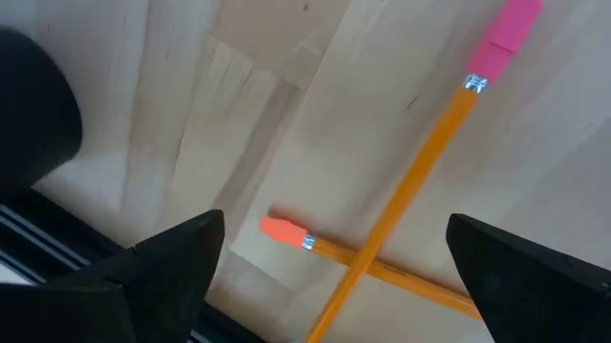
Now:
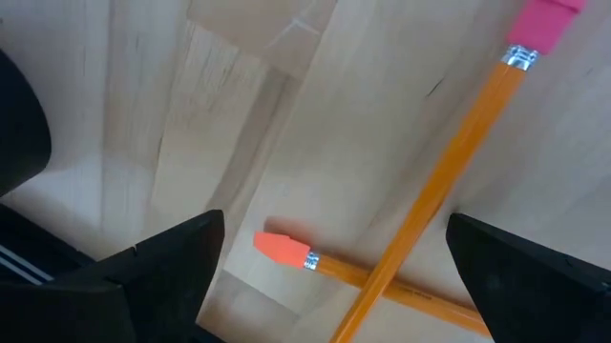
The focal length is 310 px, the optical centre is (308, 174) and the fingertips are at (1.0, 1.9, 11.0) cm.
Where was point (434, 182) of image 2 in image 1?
[409, 176]
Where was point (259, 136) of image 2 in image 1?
[267, 136]
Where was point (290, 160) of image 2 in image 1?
[293, 156]
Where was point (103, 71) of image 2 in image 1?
[135, 76]
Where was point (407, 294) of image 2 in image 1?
[386, 272]
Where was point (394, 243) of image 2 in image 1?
[377, 227]
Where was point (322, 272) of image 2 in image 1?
[316, 252]
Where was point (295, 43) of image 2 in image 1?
[301, 61]
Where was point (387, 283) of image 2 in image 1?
[370, 262]
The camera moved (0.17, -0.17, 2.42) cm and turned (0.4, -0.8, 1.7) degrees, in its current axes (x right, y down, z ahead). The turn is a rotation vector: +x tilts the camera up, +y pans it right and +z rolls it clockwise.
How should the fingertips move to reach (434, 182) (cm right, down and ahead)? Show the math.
Match in image 1: (409, 176)
Lens distortion: small
With the camera's turn undone = (409, 176) rotated by (-0.4, 0.8, -1.7) degrees = (414, 175)
Shift in x = 414 − 434 = -20 px
Pixels from centre = 414 − 308 = 106 px
Depth = (focal length × move right − pixels from centre × move ahead) / shift = (310 × 0.17 − 106 × 2.42) / (-20) = (52.7 − 256.52) / (-20) = -203.82 / (-20) = 10.2 cm
Right of the camera = (x − centre x) × depth / focal length = (434 − 308) × 10.2 / 310 = 4.1 cm
Down from the camera = (y − centre y) × depth / focal length = (182 − 174) × 10.2 / 310 = 0.3 cm
From the fingertips = (right, down, depth) − fingertips = (4.1, 0.3, 10.2) − (1.0, 1.9, 11.0) = (3.1, -1.6, -0.8) cm
Between the fingers? no
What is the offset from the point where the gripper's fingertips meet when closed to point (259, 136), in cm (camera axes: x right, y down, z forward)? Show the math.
Match in image 1: (267, 136)
Lens distortion: small, but there's too little parallax to triangulate reliably
Depth by eye ≈ 12.1 cm
Right of the camera = (x − centre x) × depth / focal length = (259 − 308) × 12.1 / 310 = -1.9 cm
Down from the camera = (y − centre y) × depth / focal length = (136 − 174) × 12.1 / 310 = -1.5 cm
From the fingertips = (right, down, depth) − fingertips = (-1.9, -1.5, 12.1) − (1.0, 1.9, 11.0) = (-2.9, -3.4, 1.1) cm
Between the fingers? no
